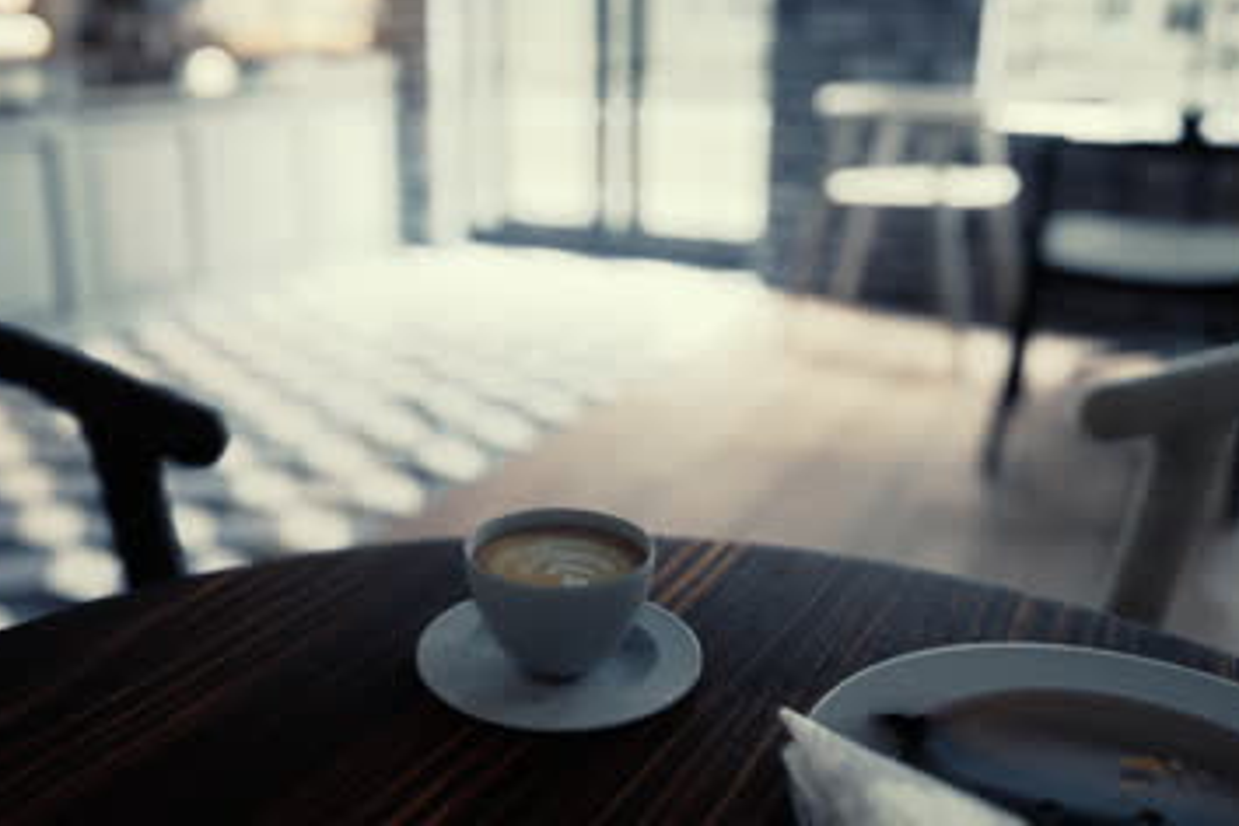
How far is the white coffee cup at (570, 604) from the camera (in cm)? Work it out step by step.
Edges: (465, 570), (655, 570)
True size ≈ 9.4 cm
Apparent size = 655 - 465 = 190 px
Focal length ≈ 1160 px
Distance from the camera = focal length * true size / apparent size = 1160 * 9.4 / 190 = 57.4 cm
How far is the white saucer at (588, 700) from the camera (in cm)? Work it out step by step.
Edges: (414, 666), (703, 671)
True size ≈ 14.6 cm
Apparent size = sqrt((703 - 414)^2 + (671 - 666)^2) = 289 px
Distance from the camera = focal length * true size / apparent size = 1160 * 14.6 / 289 = 58.6 cm
